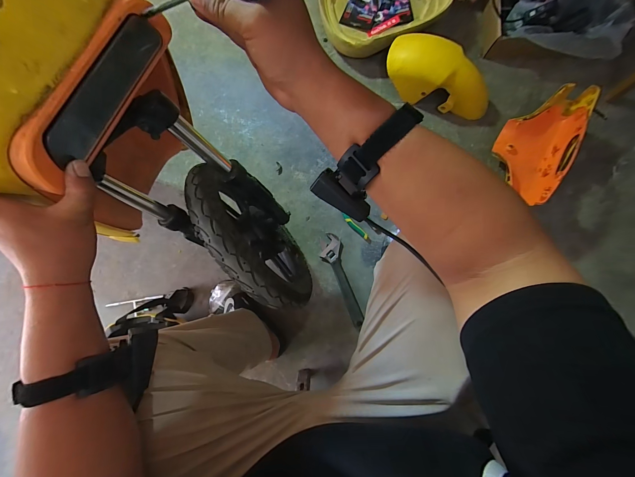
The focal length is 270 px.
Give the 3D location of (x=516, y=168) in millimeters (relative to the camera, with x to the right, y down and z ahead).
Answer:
(578, -204, 785)

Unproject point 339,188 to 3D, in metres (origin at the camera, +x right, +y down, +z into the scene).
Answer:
(0.024, -0.055, 0.295)

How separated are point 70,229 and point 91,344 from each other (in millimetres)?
121

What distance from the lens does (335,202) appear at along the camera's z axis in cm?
30.3

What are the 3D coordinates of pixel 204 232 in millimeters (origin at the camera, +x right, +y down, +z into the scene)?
(-191, -10, 455)

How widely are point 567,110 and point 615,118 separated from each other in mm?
196

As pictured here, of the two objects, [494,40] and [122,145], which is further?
[494,40]

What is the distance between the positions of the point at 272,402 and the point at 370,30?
3.344ft

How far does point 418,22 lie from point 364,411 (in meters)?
1.025

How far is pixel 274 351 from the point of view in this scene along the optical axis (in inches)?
29.65

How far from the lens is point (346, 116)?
24.1 cm

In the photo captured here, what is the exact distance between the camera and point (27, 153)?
9.13 inches

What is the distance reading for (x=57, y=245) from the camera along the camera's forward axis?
0.850 feet

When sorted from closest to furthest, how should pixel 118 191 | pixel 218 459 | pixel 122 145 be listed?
1. pixel 218 459
2. pixel 118 191
3. pixel 122 145

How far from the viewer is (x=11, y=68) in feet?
0.704

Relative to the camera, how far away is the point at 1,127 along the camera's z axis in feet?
0.728

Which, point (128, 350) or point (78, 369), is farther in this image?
point (128, 350)

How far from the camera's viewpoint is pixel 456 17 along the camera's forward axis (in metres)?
0.868

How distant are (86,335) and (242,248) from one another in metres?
0.228

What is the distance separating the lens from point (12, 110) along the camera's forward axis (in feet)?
0.728

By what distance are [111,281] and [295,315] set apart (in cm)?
59.6

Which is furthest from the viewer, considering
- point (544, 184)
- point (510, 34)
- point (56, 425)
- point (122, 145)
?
point (510, 34)
